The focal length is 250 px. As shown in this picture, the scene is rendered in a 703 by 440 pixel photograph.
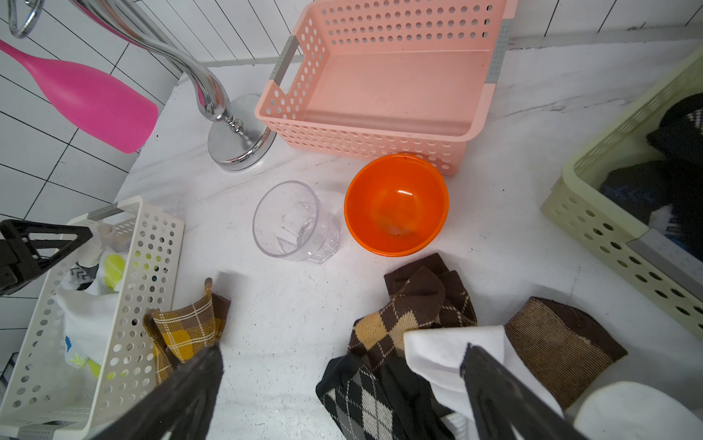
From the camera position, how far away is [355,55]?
1.429 feet

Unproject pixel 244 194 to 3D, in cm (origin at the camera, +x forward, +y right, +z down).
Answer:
(42.9, -17.0, -4.2)

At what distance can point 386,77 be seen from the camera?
397 mm

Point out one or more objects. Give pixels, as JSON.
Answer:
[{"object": "green basket", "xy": [601, 225]}]

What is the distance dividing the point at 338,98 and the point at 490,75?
9.37 inches

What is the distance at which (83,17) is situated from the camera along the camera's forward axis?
1.688 ft

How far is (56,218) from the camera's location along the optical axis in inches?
21.07

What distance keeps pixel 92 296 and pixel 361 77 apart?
20.35 inches

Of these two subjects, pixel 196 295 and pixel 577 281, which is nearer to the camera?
pixel 577 281

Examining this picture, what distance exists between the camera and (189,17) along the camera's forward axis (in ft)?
1.77

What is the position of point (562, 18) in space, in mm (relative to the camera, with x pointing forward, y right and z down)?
(321, 290, -246)

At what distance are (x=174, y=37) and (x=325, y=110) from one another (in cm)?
50.0

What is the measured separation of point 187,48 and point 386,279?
0.74 m

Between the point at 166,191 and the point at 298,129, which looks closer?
the point at 298,129

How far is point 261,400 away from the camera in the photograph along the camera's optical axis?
30.3cm

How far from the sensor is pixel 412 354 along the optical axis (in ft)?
0.73

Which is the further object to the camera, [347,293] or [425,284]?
[347,293]

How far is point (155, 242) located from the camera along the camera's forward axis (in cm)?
39.2
